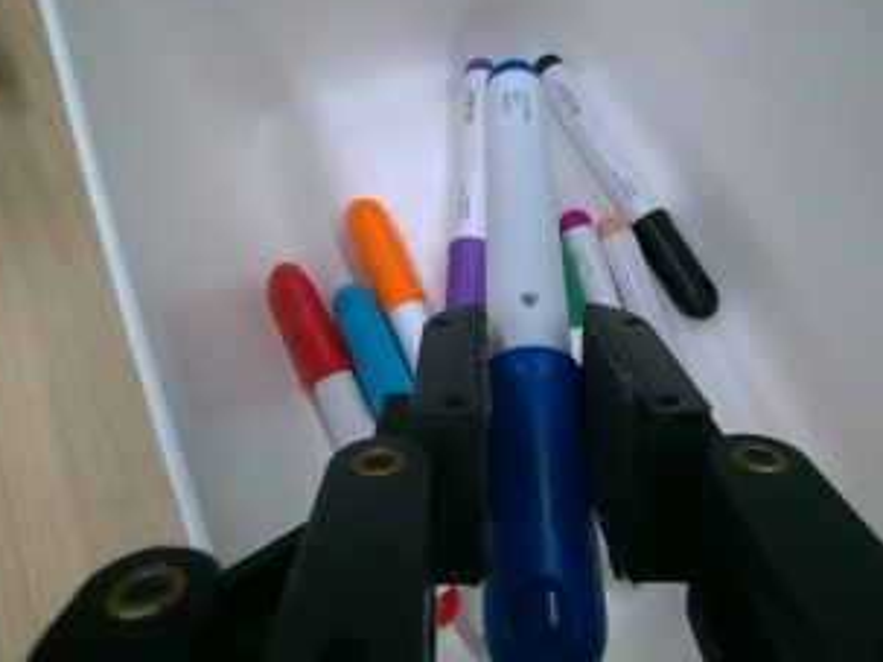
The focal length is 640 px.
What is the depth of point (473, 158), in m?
0.264
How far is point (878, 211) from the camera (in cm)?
19.5
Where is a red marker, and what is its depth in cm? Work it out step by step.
Pixel: (307, 328)
Edges: (294, 364), (342, 342)
Size in the image = sqrt((342 - 294)^2 + (364 - 342)^2) = 53 px
Actual size: about 1.8 cm
Distance = focal length * actual size / size in the image = 640 * 1.8 / 53 = 21.7 cm
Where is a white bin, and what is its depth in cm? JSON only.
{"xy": [846, 103], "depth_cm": 18.9}
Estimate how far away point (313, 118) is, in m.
0.267
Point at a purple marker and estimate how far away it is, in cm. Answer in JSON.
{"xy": [464, 255], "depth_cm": 24.3}
